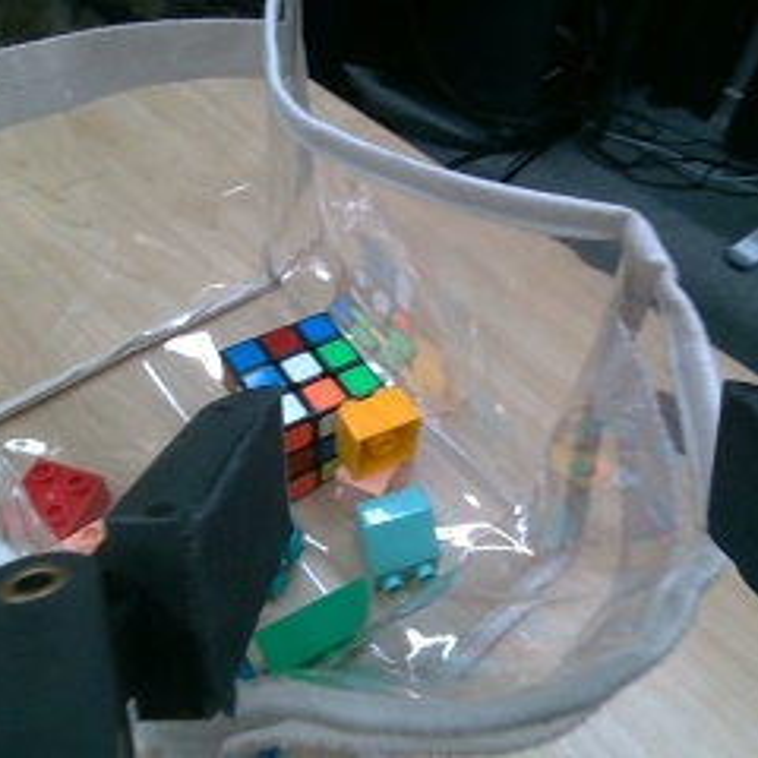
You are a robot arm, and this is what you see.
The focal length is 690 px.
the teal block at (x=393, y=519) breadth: 0.033m
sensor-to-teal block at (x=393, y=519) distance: 0.297m
